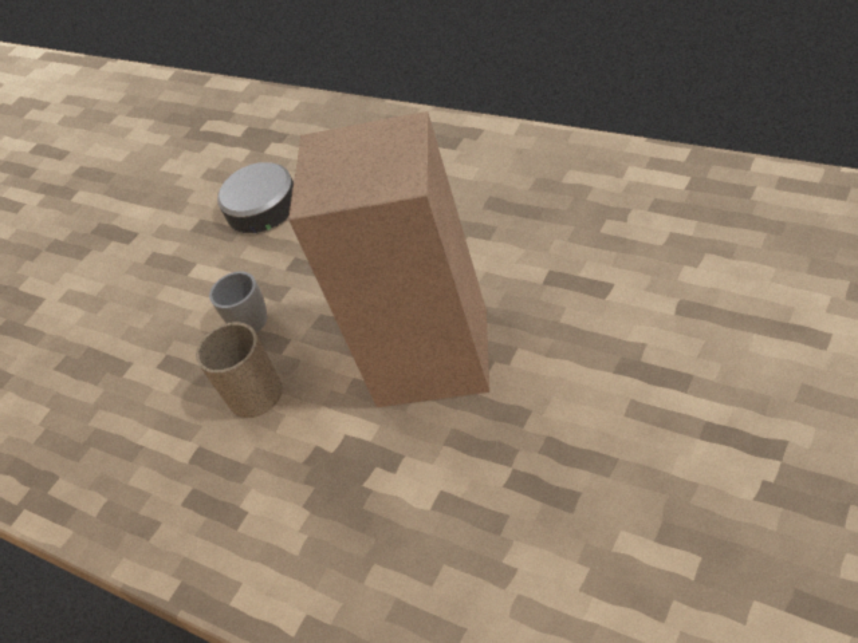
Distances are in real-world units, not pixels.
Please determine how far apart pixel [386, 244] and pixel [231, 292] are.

About 307 millimetres.

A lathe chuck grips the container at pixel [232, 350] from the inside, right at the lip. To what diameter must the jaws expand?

About 52 millimetres.

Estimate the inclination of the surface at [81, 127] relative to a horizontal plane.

About 0°.

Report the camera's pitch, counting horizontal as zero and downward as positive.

About 47°.

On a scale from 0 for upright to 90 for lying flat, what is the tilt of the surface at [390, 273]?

About 0°.

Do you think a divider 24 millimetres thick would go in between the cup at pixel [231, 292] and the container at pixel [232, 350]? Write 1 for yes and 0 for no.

1

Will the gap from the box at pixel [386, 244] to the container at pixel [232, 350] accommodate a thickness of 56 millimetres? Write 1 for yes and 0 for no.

1

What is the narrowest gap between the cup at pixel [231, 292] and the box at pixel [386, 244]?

About 117 millimetres.

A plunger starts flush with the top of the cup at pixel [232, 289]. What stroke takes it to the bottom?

About 46 millimetres.

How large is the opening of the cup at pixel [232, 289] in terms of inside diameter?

About 42 millimetres.

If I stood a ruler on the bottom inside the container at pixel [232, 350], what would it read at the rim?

About 70 millimetres.

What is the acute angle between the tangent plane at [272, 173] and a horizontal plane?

About 1°.

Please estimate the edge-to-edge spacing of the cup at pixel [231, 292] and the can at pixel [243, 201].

About 102 millimetres.

